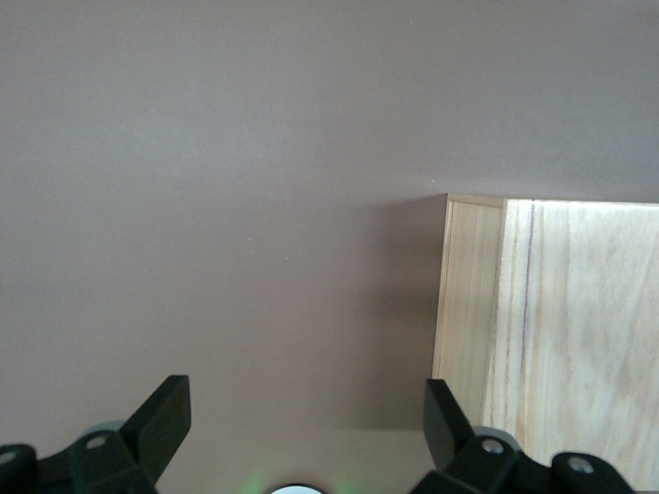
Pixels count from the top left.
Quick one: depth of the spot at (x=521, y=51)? ~60 cm.
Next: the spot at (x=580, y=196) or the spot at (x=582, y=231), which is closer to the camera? The spot at (x=582, y=231).
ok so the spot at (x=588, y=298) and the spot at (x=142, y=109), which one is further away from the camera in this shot The spot at (x=142, y=109).
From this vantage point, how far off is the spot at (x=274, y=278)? ~64 cm.
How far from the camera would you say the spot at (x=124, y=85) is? ~59 cm.
